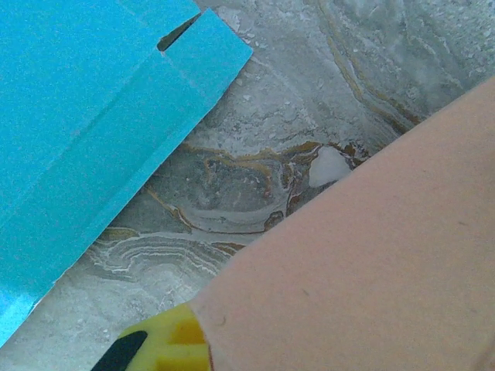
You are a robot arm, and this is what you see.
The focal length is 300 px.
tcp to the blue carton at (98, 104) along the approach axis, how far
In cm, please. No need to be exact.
3 centimeters
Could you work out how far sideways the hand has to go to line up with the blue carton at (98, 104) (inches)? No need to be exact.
Left 2 inches
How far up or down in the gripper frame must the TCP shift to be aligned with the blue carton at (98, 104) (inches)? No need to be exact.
Up 2 inches
